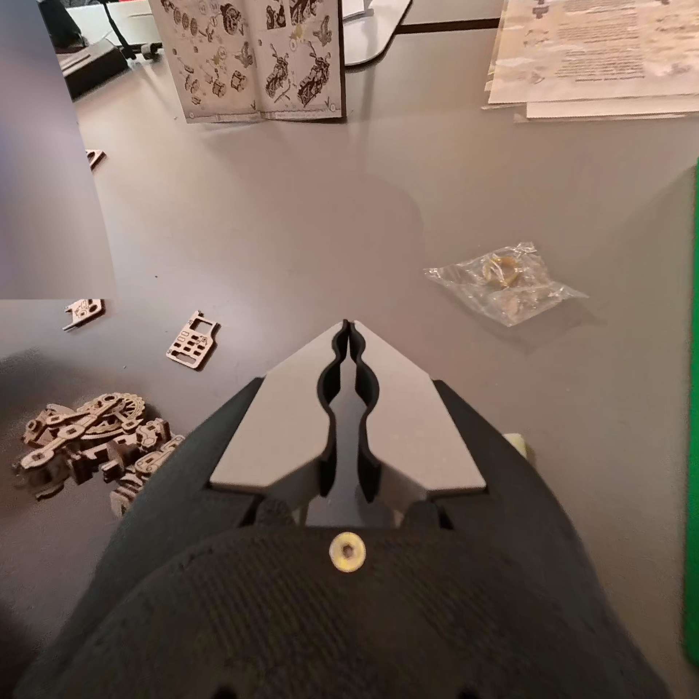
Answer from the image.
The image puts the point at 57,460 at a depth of 134 millimeters.
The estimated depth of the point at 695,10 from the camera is 245 millimeters.
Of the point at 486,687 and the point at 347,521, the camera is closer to the point at 486,687.
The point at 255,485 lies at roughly 64 millimeters from the camera.
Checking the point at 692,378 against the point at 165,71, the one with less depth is the point at 692,378.
